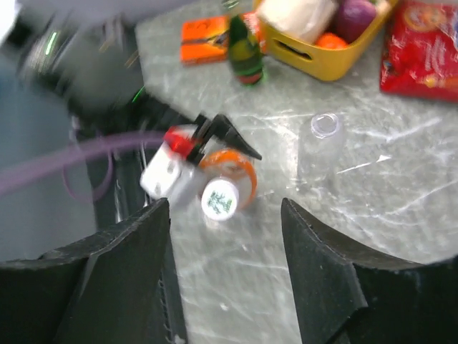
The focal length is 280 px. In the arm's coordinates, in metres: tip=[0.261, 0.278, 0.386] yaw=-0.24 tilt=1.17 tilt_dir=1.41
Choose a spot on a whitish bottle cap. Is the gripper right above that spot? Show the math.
Whitish bottle cap: pixel (220, 196)
Going straight down, the gripper lands at: (271, 239)
Gap right in the image ≈ -0.021 m
Gap up in the image ≈ 0.021 m
Image right, in the arm's axes = (cos(yaw), sin(yaw)) = (cos(-0.24), sin(-0.24)) = (0.971, -0.238)
Image up, in the arm's axes = (-sin(yaw), cos(yaw)) = (0.238, 0.971)
Move = gap right · image right + gap up · image up = -0.021 · (0.971, -0.238) + 0.021 · (0.238, 0.971) = (-0.015, 0.025) m
New position = tip + move = (0.261, 0.278) + (-0.015, 0.025) = (0.246, 0.303) m
Distance to move = √((-0.015)² + 0.025²) = 0.029 m
Lined up (within 0.02 m)? 0.029 ≥ 0.02, so no
